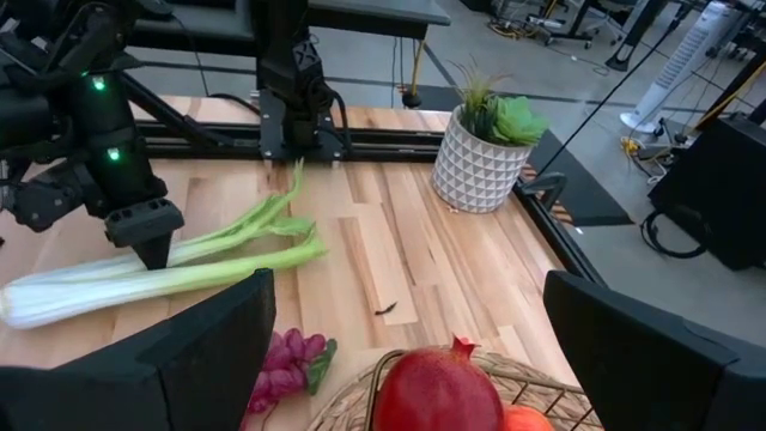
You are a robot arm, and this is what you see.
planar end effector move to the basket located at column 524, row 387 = Right 97 mm, down 163 mm
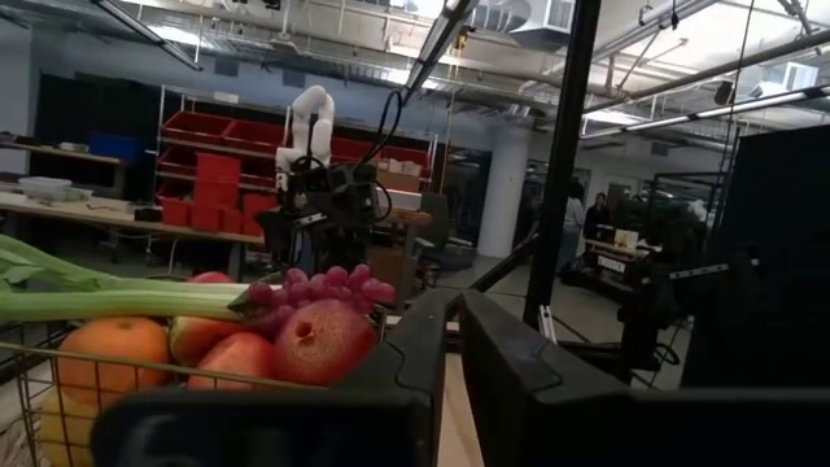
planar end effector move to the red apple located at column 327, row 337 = Left 76 mm, down 116 mm
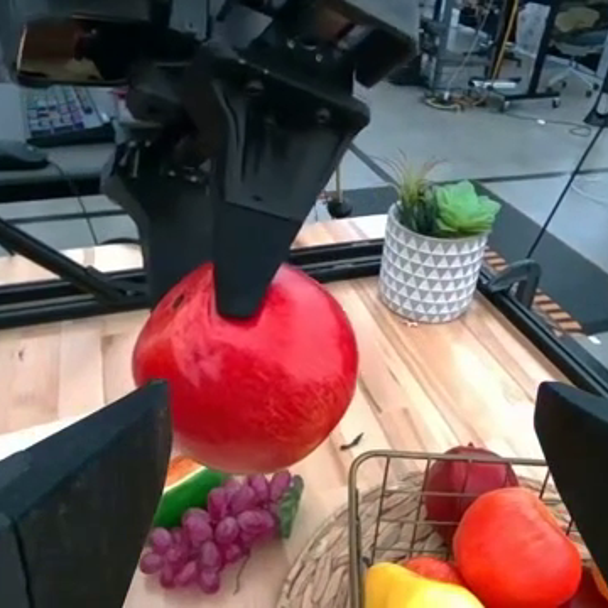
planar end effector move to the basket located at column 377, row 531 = Right 43 mm, down 275 mm
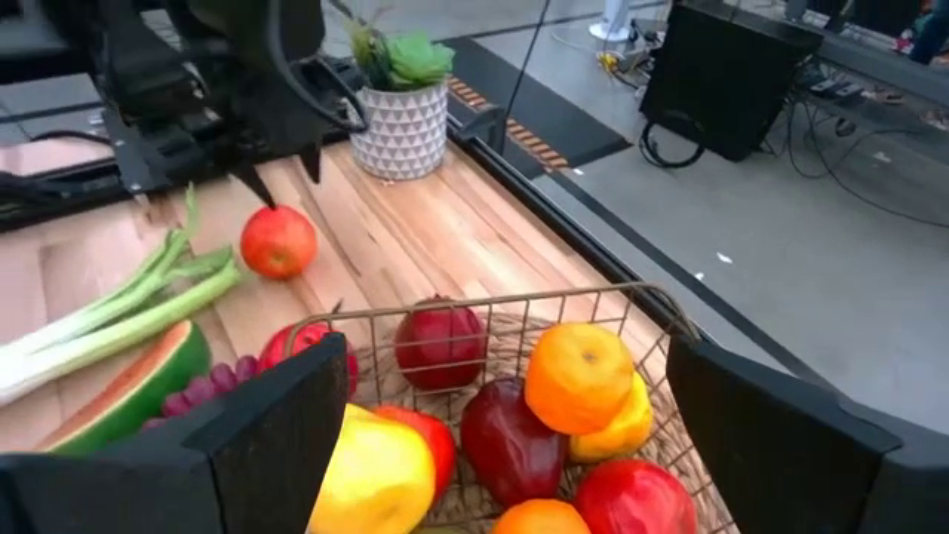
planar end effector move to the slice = Left 281 mm, down 174 mm
